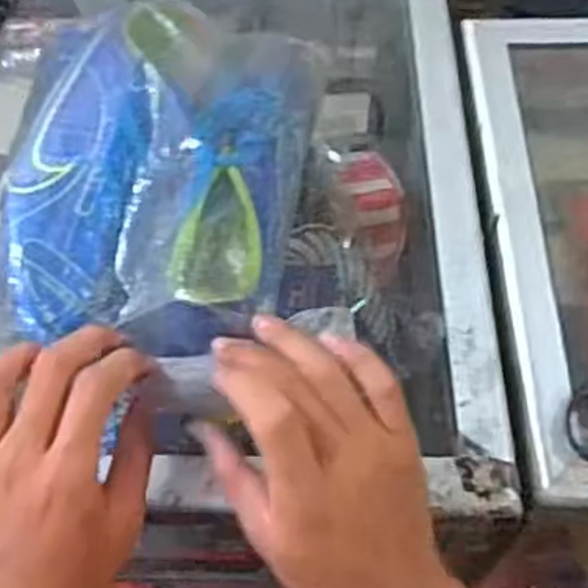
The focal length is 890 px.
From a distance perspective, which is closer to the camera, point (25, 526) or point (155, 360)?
point (25, 526)

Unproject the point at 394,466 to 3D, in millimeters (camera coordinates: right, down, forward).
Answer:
(46, 80, 412)

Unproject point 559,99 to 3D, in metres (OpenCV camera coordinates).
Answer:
(0.547, -0.402, 1.919)

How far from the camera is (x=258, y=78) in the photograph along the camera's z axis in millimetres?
542

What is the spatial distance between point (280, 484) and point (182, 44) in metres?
0.292

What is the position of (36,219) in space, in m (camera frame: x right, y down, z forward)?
(-0.138, -0.040, 0.472)

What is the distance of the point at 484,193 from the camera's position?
61.6cm

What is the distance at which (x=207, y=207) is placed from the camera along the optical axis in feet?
1.550

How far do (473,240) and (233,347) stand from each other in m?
0.203

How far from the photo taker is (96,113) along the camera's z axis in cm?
50.7

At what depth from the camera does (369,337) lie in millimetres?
609

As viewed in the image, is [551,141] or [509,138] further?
[551,141]

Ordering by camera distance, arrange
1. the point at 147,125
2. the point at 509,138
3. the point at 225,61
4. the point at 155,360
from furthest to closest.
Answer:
the point at 509,138 > the point at 225,61 > the point at 147,125 > the point at 155,360

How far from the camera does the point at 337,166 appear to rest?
71.8 cm

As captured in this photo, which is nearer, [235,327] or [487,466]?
[235,327]

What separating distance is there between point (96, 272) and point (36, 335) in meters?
0.046

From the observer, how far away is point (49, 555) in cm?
40.2

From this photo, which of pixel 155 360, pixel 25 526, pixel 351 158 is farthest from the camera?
pixel 351 158

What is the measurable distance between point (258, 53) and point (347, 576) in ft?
1.064

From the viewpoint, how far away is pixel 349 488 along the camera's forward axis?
0.390m

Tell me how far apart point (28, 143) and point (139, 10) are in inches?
4.40

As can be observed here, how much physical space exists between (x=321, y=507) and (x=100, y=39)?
0.312 meters

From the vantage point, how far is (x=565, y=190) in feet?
2.707
